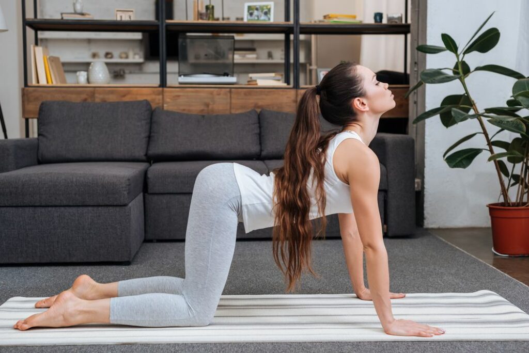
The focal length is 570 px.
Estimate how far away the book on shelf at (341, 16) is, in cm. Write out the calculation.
Edges: (323, 16), (356, 15)
Actual size ≈ 24.2 cm
Apparent size = √((356 − 323)² + (16 − 15)²) = 33 px
Depth = focal length × actual size / apparent size = 570 × 24.2 / 33 = 418.0 cm
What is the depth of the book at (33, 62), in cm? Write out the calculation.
Edges: (32, 44), (35, 84)
Actual size ≈ 28.1 cm
Apparent size = √((35 − 32)² + (84 − 44)²) = 40 px
Depth = focal length × actual size / apparent size = 570 × 28.1 / 40 = 400.4 cm
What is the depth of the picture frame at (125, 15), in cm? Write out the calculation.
Edges: (115, 14), (134, 15)
Actual size ≈ 14.3 cm
Apparent size = √((134 − 115)² + (15 − 14)²) = 19 px
Depth = focal length × actual size / apparent size = 570 × 14.3 / 19 = 429.0 cm
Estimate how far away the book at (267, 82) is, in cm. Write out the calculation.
Edges: (247, 83), (286, 83)
Actual size ≈ 28.6 cm
Apparent size = 286 − 247 = 39 px
Depth = focal length × actual size / apparent size = 570 × 28.6 / 39 = 418.0 cm
